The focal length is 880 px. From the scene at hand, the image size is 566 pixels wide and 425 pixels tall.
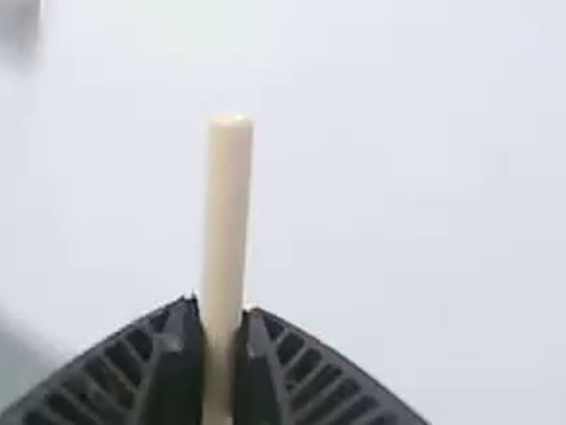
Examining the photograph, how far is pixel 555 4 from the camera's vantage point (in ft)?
1.398

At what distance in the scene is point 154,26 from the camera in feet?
1.776

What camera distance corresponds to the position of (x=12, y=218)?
644 mm

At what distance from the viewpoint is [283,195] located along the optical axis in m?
0.527

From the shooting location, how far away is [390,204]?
1.625ft

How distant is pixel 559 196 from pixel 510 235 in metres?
0.033

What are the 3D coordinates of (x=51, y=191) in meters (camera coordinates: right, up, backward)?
(-0.164, 0.015, -0.618)

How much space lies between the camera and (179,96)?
1.788 feet

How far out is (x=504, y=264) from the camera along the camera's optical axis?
472mm

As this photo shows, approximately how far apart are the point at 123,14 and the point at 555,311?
311 mm

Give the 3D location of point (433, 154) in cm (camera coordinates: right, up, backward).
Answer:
(8.1, 3.1, -47.6)

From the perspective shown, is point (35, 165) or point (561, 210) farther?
point (35, 165)

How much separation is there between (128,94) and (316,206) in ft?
0.483

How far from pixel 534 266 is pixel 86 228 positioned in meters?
0.303

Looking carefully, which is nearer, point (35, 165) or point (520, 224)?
point (520, 224)

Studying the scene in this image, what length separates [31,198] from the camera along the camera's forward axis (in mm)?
629

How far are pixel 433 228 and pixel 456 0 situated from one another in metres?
0.123

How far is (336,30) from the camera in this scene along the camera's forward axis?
1.587 ft

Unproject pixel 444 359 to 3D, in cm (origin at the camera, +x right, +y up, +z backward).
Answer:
(9.0, -8.1, -50.2)

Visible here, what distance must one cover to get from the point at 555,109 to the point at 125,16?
0.271 metres
